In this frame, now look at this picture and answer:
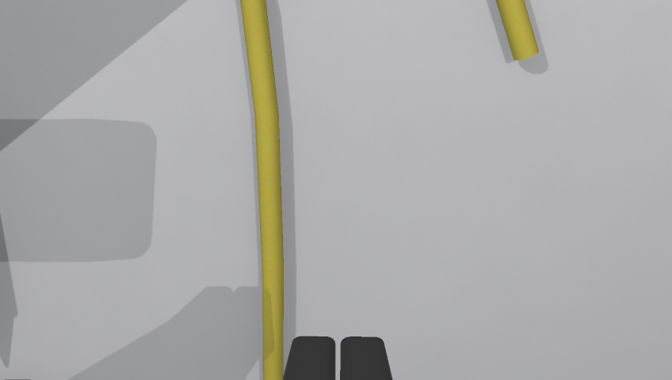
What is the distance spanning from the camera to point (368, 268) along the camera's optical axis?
201 millimetres

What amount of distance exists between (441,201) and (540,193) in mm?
30

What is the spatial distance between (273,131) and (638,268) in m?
0.125

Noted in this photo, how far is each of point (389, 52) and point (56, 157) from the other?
0.347 ft

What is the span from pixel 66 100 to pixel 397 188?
0.103 metres

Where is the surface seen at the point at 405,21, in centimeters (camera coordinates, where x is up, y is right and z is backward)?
(4.7, 1.9, -17.3)

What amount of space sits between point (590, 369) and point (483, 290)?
0.050 m

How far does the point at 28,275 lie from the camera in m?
0.205

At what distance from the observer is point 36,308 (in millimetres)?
209

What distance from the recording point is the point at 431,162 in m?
0.188

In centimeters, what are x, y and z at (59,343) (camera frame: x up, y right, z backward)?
(-5.3, -9.6, -21.4)

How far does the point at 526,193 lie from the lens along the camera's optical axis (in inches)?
7.50

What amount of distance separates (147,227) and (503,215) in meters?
0.113

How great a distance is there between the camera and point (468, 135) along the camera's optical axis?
184 millimetres

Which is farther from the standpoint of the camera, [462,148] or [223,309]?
[223,309]

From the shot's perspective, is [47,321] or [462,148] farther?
[47,321]

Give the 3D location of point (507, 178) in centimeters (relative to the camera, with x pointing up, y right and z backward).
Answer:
(0.4, 5.2, -18.9)

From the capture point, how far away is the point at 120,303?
0.682 feet

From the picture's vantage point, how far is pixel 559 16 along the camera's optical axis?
0.171 m

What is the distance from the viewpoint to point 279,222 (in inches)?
7.48

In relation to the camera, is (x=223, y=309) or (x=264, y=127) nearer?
(x=264, y=127)
